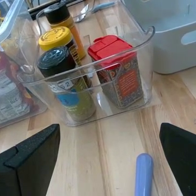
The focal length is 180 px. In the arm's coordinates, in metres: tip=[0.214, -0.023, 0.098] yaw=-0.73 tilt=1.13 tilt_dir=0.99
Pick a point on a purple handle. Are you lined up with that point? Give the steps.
Purple handle: pixel (144, 168)
Going straight down, the gripper lands at: (136, 188)
Error right in the image: about 0.012 m
Error up in the image: about 0.018 m
Image right, in the arm's axes = (cos(yaw), sin(yaw)) = (cos(-0.73), sin(-0.73)) = (0.745, -0.667)
Image up, in the arm's axes = (-sin(yaw), cos(yaw)) = (0.667, 0.745)
Move = error right * image right + error up * image up = 0.012 * (0.745, -0.667) + 0.018 * (0.667, 0.745) = (0.021, 0.005) m
New position = tip + move = (0.214, -0.023) + (0.021, 0.005) = (0.235, -0.018) m
Length of the move = sqrt(0.021^2 + 0.005^2) = 0.022 m
Lined up (within 0.02 m)? 0.022 >= 0.02, so no
